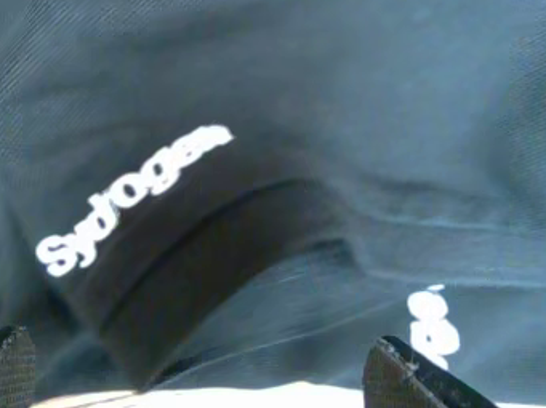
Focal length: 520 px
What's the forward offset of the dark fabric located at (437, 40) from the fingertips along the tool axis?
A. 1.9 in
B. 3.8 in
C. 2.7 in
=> C.
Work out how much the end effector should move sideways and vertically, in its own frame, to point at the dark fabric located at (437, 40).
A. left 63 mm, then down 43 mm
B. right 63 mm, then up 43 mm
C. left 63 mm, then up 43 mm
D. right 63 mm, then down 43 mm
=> B.
